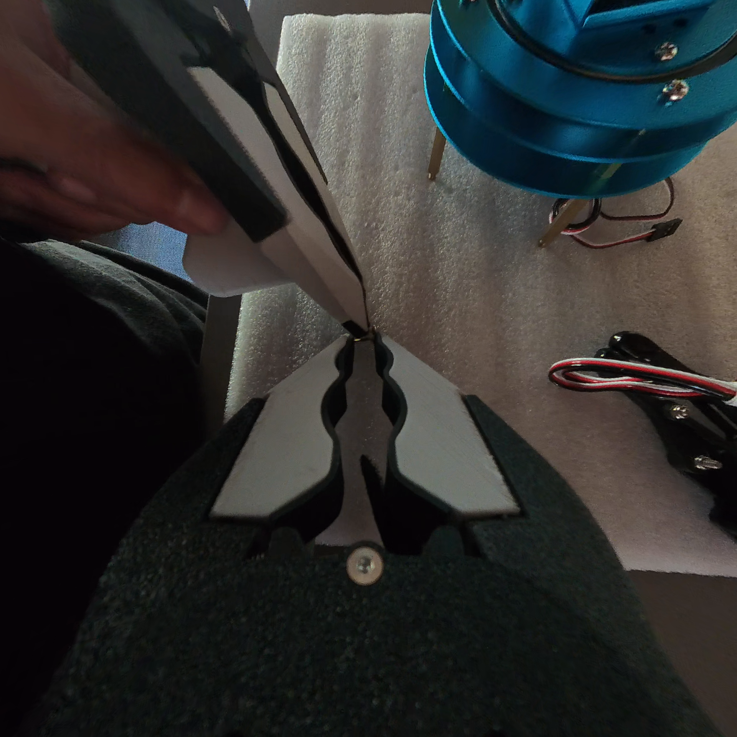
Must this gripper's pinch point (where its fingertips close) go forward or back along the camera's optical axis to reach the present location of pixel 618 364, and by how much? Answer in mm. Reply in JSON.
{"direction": "back", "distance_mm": 34}

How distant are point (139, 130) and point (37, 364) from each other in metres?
0.09

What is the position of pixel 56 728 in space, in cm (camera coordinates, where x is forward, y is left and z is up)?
(3.9, 3.9, -4.5)

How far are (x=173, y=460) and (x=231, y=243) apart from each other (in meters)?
0.10

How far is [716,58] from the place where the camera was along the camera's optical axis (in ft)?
0.31

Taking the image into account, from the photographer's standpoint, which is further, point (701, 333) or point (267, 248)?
point (701, 333)

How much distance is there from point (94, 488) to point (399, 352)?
0.420ft

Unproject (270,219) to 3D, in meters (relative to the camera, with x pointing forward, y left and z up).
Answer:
(0.095, 0.030, 0.046)

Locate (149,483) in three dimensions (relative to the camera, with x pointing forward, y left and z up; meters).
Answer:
(0.134, 0.095, -0.050)

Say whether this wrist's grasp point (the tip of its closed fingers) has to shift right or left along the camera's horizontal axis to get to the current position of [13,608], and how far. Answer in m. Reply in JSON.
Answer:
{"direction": "left", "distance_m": 0.110}

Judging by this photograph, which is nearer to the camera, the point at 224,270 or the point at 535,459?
the point at 535,459

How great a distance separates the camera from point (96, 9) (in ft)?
0.20

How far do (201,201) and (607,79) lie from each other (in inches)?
5.20

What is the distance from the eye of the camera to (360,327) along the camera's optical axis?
0.14 meters

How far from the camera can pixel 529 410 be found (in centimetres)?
14.5

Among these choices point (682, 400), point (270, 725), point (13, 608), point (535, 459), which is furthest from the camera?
point (682, 400)

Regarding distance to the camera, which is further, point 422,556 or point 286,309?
point 286,309

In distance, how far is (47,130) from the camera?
8.2 cm

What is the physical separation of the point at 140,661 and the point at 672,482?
0.626 feet

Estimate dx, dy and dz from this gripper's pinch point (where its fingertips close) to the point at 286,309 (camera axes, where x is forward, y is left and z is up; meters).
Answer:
(0.008, 0.042, 0.015)

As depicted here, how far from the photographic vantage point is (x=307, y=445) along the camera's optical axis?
7.9 cm

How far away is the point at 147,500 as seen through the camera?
132 mm

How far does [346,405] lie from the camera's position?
11.7cm

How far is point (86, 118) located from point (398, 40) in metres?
0.20

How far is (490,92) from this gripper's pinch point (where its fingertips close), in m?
0.10

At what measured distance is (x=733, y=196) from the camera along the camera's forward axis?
163mm

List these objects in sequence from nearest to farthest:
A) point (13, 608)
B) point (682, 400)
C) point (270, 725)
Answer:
point (270, 725)
point (13, 608)
point (682, 400)
